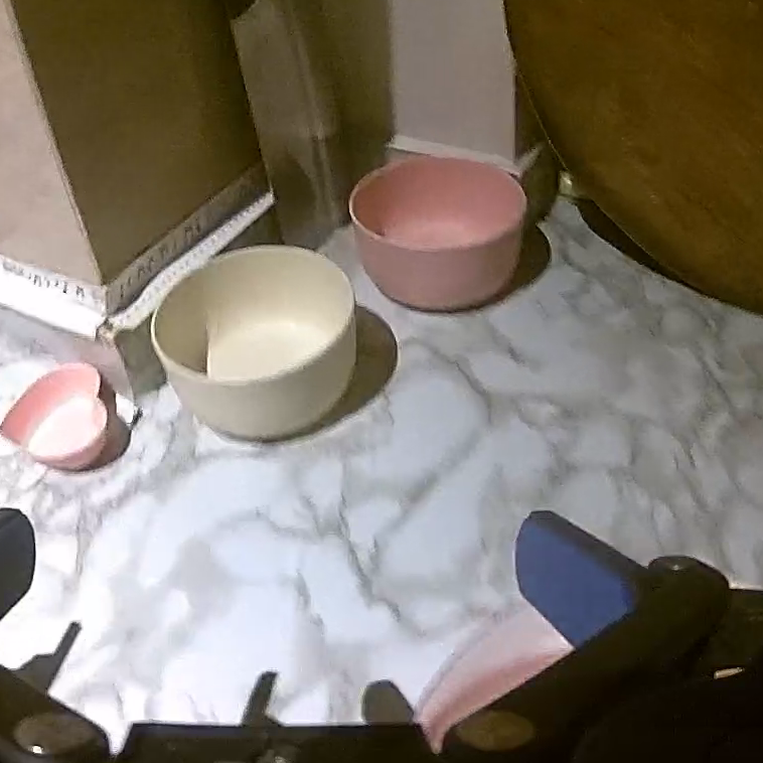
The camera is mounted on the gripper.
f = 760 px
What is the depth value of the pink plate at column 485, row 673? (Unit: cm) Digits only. 26.4
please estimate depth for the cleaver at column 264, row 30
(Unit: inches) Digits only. 17.3
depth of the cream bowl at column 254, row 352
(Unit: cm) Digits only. 47.6
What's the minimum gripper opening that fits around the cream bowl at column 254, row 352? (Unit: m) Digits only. 0.113
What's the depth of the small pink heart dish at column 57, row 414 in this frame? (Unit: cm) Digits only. 45.8
